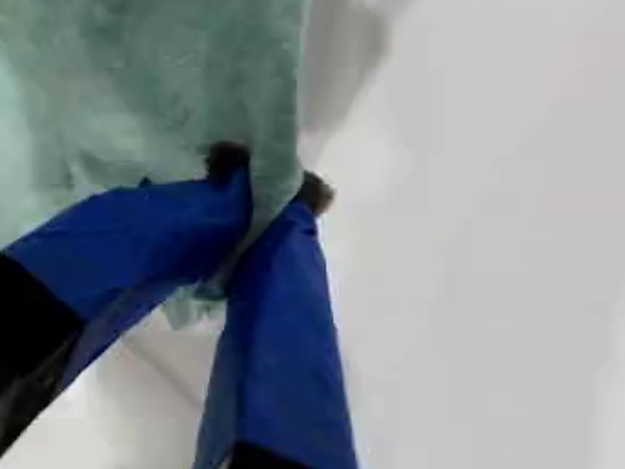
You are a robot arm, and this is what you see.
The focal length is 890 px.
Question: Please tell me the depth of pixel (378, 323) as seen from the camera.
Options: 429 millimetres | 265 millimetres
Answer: 265 millimetres

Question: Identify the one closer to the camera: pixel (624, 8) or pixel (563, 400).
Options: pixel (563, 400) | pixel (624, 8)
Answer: pixel (624, 8)

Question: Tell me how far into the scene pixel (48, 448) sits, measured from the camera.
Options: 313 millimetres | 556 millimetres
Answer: 313 millimetres

